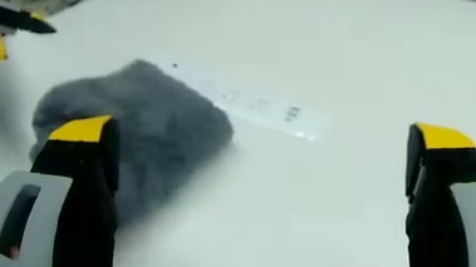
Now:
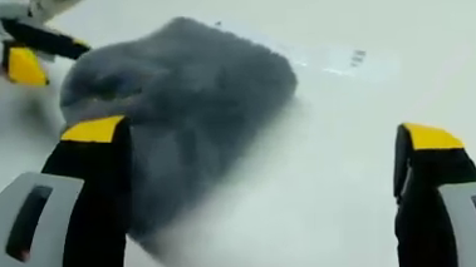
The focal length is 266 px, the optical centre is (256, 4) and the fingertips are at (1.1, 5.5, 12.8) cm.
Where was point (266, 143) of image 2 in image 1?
[202, 181]
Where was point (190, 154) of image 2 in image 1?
[141, 181]
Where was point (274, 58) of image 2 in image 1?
[216, 111]
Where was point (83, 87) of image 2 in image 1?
[54, 114]
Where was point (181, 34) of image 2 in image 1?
[141, 77]
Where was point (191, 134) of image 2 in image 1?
[143, 166]
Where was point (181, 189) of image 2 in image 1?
[133, 210]
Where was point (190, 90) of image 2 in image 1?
[144, 132]
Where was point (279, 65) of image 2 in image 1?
[219, 118]
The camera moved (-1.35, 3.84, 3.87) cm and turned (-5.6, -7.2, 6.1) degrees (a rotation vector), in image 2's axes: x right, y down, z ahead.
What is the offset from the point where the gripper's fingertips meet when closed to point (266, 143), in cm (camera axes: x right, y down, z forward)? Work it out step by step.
Same point in image 1: (202, 181)
Lens distortion: too large to triangulate
Depth by eye ≈ 19.8 cm
Right of the camera ≈ 0.8 cm
Down from the camera ≈ 11.5 cm
From the fingertips = (right, down, depth) − fingertips = (0.8, 11.5, 19.8) − (1.1, 5.5, 12.8) = (-0.3, 6.0, 7.0) cm
Between the fingers? no
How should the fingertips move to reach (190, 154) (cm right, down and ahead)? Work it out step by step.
Same point in image 1: (141, 181)
Lens distortion: too large to triangulate
Depth by eye ≈ 14.8 cm
Right of the camera ≈ -4.3 cm
Down from the camera ≈ 9.7 cm
From the fingertips = (right, down, depth) − fingertips = (-4.3, 9.7, 14.8) − (1.1, 5.5, 12.8) = (-5.4, 4.2, 2.0) cm
Between the fingers? no
